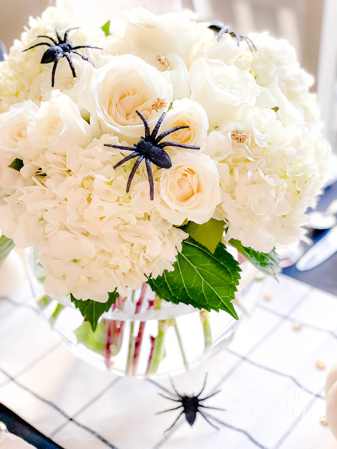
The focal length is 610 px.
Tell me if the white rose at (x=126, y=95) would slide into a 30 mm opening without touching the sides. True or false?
false
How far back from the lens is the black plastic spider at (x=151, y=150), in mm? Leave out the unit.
424
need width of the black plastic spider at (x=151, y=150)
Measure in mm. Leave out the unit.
62
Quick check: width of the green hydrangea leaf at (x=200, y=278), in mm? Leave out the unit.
53
